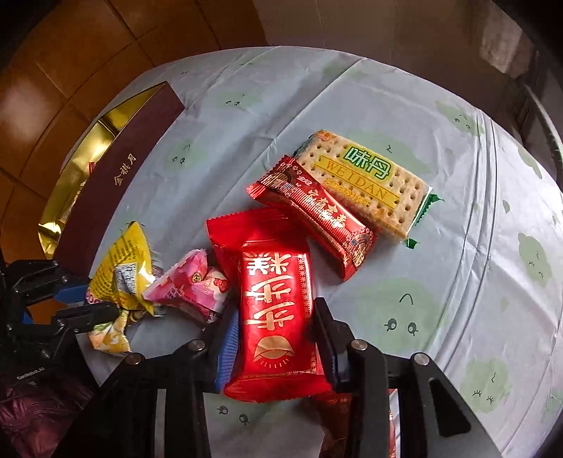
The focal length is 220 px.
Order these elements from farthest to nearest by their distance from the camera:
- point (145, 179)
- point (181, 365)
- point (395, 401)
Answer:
point (145, 179) > point (395, 401) > point (181, 365)

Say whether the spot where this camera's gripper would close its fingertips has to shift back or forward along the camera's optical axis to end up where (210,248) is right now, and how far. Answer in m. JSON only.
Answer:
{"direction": "forward", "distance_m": 0.020}

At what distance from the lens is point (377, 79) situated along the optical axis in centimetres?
18.0

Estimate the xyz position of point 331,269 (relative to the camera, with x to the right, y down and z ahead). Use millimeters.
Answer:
(34, 14, 128)

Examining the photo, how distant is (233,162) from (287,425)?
20.1 cm

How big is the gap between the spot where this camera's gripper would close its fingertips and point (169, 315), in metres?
0.082

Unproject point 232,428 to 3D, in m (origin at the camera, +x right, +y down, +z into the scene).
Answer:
(-0.029, 0.120, 0.103)

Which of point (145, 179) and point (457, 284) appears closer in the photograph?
point (457, 284)

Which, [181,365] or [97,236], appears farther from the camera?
[97,236]

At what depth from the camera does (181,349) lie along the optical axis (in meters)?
0.070

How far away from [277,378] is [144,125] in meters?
0.286

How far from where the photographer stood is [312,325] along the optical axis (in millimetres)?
101

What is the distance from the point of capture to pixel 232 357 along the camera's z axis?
0.084 meters

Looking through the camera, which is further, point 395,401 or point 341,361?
point 395,401

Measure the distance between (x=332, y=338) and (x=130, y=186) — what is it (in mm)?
257

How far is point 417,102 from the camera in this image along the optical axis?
6.22 inches

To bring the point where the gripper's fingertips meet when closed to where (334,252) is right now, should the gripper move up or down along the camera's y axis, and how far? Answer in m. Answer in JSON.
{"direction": "up", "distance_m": 0.033}

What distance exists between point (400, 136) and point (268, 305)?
173 millimetres

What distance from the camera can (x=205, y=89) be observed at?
0.814ft

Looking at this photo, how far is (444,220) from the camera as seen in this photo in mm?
120

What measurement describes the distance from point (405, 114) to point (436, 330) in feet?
0.626

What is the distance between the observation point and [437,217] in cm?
12.2

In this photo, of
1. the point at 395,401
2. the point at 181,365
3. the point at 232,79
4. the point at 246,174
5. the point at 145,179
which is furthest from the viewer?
the point at 232,79

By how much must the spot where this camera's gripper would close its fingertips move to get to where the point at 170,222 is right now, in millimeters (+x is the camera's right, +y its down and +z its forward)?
(-92, -57, 40)

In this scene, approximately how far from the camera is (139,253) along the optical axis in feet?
0.402

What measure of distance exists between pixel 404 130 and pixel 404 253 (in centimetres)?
11.7

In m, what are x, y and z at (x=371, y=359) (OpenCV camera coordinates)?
(0.034, 0.041, 0.065)
